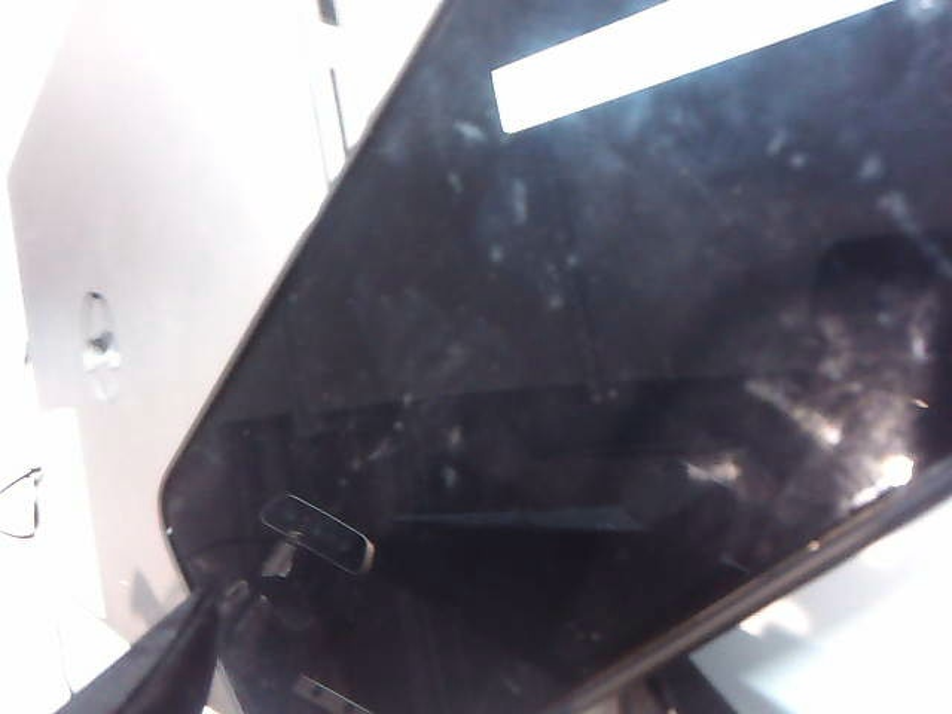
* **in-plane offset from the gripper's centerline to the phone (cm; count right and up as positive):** [2.0, 3.8]
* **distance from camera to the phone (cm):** 7.9
